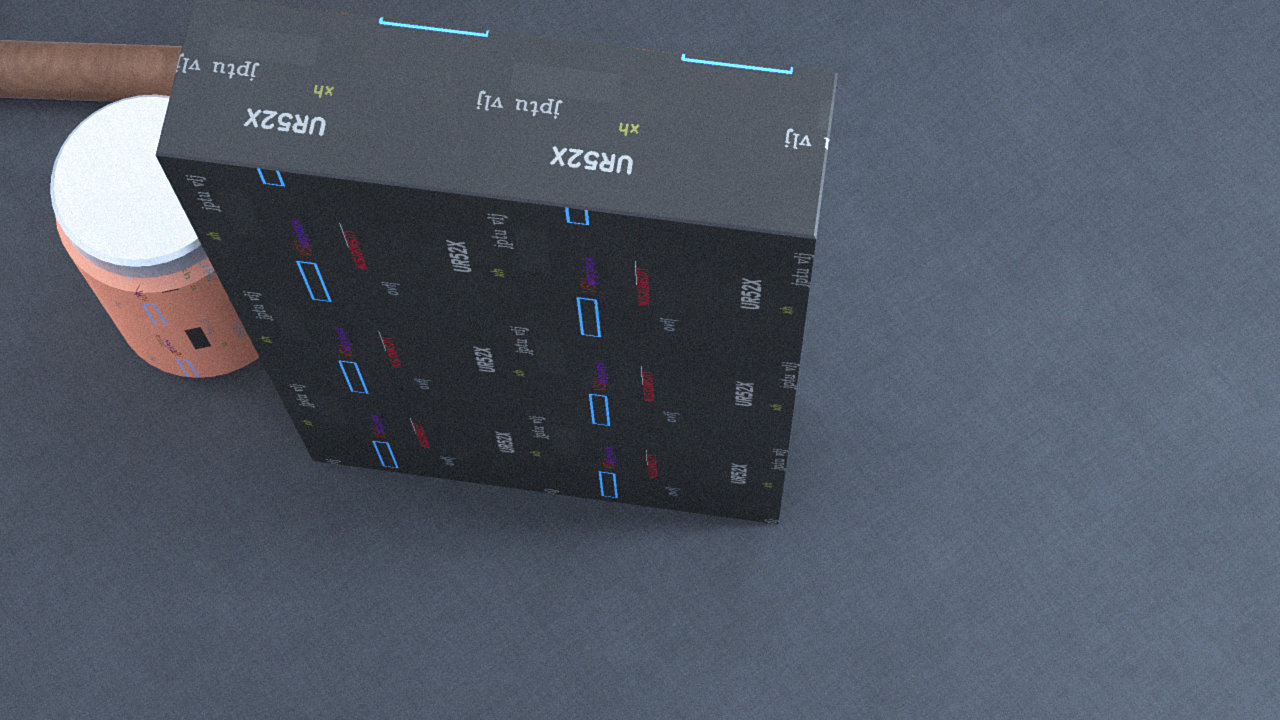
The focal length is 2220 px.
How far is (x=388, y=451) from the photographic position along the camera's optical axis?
0.89 meters

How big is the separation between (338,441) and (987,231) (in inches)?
11.33

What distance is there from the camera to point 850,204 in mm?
950

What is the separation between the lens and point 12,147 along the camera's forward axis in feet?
3.17

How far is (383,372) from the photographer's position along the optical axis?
0.80 metres

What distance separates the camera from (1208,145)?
3.136 ft

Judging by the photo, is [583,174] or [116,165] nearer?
[583,174]

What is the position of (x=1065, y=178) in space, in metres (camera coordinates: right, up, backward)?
(0.182, 0.078, -0.952)

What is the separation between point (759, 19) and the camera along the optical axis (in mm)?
982

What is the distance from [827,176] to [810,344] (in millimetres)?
78

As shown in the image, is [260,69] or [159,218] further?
[159,218]

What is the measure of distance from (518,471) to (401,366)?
0.370 feet

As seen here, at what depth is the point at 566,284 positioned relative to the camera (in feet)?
2.27

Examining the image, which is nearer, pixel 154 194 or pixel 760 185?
pixel 760 185

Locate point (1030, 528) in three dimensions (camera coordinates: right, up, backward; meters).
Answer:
(0.158, -0.068, -0.898)

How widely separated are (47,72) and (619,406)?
1.071 ft

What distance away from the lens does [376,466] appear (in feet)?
2.98
